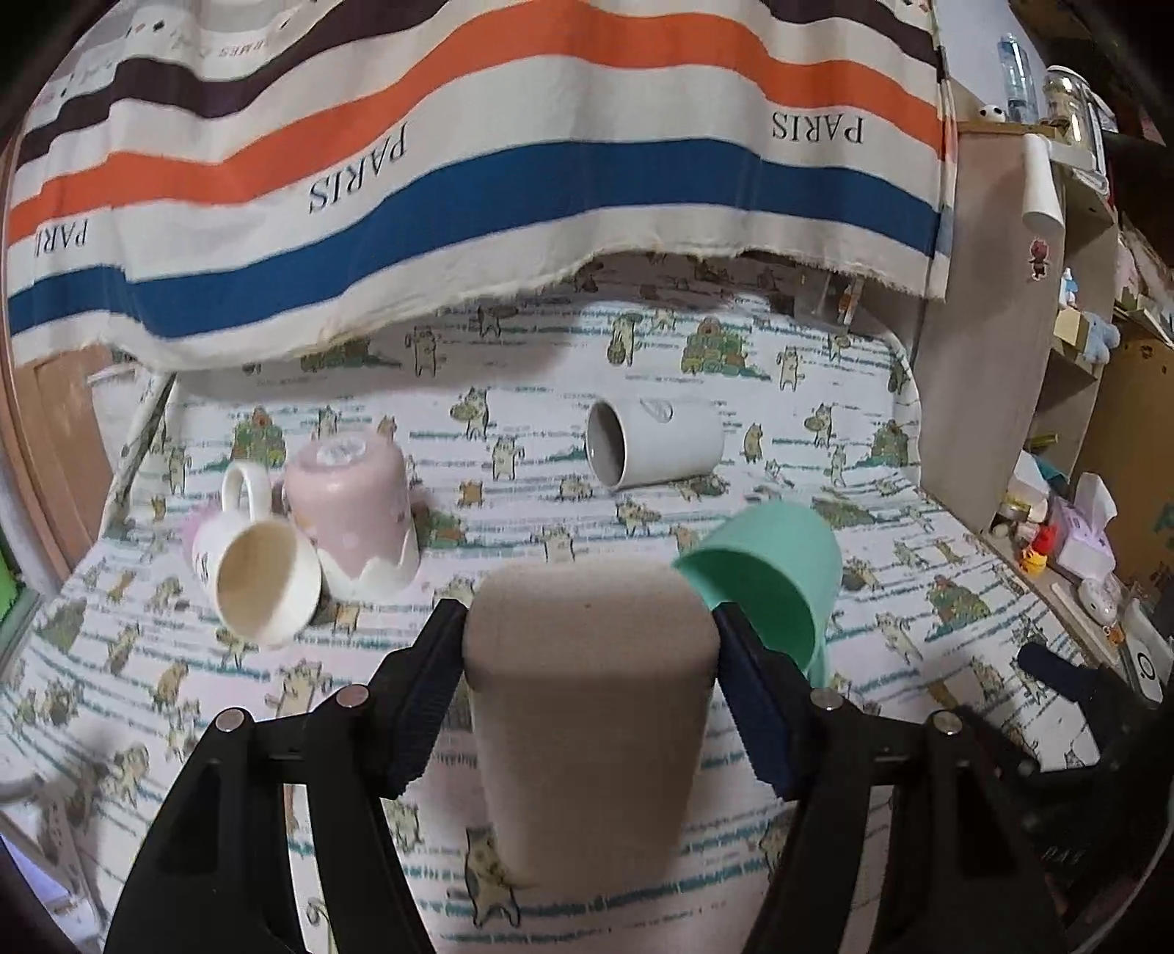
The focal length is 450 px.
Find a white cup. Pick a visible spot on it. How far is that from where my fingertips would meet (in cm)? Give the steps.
Where the fingertips would meet: at (584, 607), depth: about 13.1 cm
White cup: at (654, 445), depth: about 37.7 cm
Forward = object depth - fingertip depth = 37.7 - 13.1 = 24.6 cm
Right of the fingertips: about 5.8 cm
Down from the fingertips: about -7.3 cm
Total distance = sqrt(forward^2 + right^2 + down^2) = sqrt(24.6^2 + 5.8^2 + (-7.3)^2) = 26.3 cm
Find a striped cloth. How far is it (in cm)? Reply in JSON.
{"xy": [470, 169], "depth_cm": 25.3}
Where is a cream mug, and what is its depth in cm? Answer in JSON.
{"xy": [257, 580], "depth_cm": 23.7}
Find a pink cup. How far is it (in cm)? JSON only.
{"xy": [356, 514], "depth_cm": 24.2}
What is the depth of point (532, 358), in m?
0.426
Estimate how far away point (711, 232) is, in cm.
33.0
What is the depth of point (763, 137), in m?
0.342
